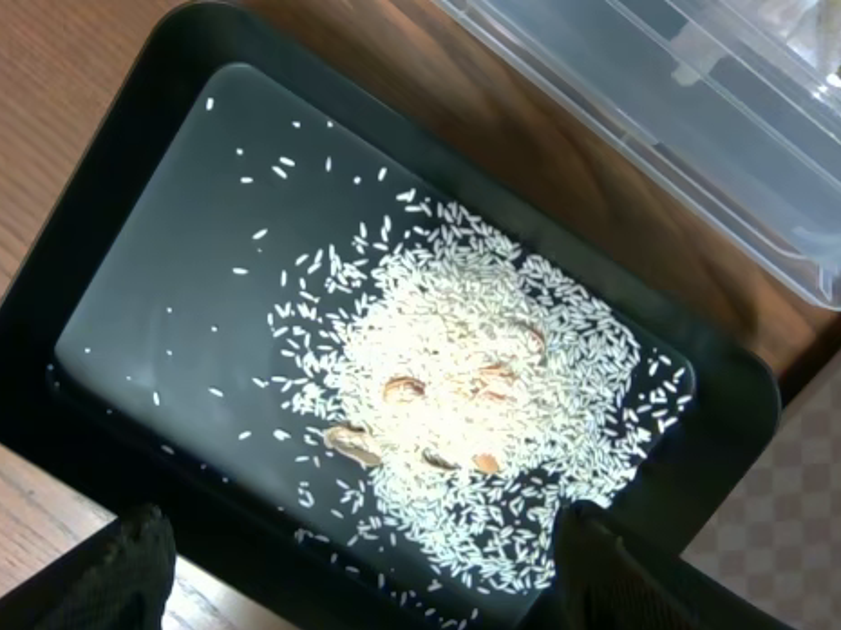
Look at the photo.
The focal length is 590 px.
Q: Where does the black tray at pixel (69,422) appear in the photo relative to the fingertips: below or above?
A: above
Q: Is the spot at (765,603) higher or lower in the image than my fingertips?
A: lower
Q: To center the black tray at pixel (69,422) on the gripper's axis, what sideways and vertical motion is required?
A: 5.0in left; 3.2in down
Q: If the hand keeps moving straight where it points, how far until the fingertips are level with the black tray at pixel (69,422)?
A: 5.6in
